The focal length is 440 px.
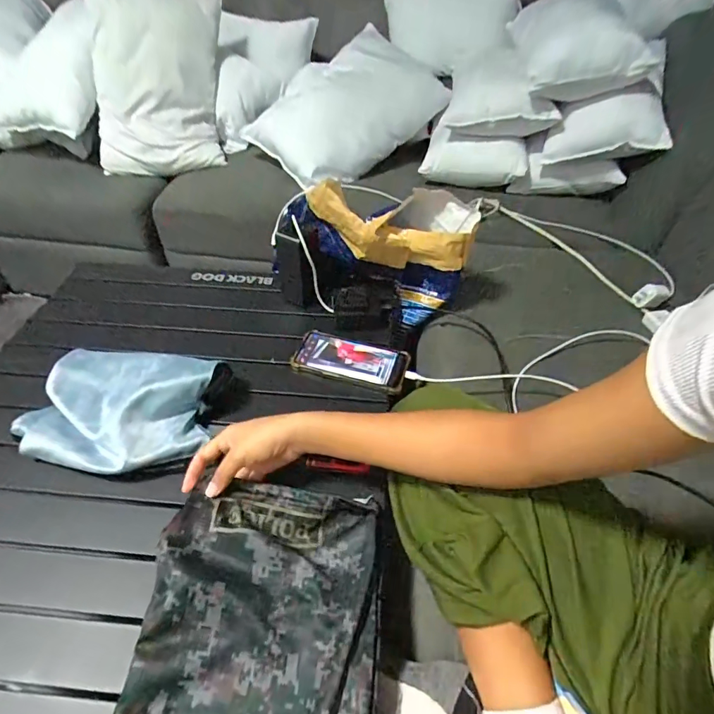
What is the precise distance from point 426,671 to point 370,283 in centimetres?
55.6

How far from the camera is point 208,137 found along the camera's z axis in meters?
1.224

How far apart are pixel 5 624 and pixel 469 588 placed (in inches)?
17.43

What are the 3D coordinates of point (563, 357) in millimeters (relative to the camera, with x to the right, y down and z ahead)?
(342, 0, 737)

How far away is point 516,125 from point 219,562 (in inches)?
41.65

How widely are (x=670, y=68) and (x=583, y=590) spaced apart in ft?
3.432

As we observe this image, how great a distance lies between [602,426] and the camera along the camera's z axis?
0.328 m

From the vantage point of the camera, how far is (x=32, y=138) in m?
1.225

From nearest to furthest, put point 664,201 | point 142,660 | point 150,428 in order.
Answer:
point 142,660 → point 150,428 → point 664,201

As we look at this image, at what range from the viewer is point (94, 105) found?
1.144m

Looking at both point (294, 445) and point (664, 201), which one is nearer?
point (294, 445)

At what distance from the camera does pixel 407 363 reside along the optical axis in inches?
25.60

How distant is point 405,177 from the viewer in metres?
1.183

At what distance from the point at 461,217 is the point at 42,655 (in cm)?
76.9

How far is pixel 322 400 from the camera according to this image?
62.3 cm

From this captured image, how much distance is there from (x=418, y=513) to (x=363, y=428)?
0.104 meters

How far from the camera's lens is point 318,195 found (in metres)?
0.670

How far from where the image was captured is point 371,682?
0.386 m

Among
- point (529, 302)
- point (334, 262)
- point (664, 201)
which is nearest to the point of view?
point (334, 262)

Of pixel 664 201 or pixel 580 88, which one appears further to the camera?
pixel 664 201

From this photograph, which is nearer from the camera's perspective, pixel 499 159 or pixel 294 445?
pixel 294 445

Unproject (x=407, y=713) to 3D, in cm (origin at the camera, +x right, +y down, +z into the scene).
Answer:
(4.8, 33.8, 41.5)

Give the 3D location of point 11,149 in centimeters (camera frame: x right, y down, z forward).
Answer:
(-96.4, -57.8, 123.0)
